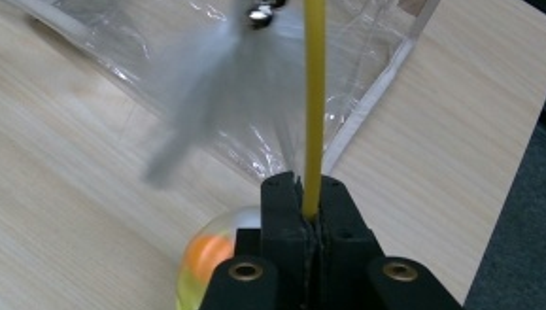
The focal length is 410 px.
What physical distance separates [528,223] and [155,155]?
1.089 meters

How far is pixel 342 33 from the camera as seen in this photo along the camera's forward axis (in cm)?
35.5

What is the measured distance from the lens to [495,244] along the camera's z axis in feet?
3.325

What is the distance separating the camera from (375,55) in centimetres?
34.6

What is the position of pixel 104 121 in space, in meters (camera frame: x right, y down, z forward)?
(-0.114, -0.022, 0.276)

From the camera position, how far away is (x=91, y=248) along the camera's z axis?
0.781 ft

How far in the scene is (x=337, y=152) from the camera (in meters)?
0.296

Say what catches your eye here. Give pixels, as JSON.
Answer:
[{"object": "blurred white feather", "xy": [204, 97]}, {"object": "thin yellow wand", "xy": [314, 67]}]

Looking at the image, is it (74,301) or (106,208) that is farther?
(106,208)

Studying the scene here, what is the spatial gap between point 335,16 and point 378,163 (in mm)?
141

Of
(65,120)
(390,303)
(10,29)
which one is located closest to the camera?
(390,303)

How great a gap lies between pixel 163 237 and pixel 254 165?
0.077m

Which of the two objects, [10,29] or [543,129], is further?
[543,129]

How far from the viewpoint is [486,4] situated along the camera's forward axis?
1.357ft

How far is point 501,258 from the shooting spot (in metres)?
1.001

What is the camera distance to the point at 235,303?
0.063 meters

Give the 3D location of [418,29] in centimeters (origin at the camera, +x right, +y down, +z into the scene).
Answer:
(12.1, -10.5, 35.3)

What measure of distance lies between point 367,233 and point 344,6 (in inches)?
12.92
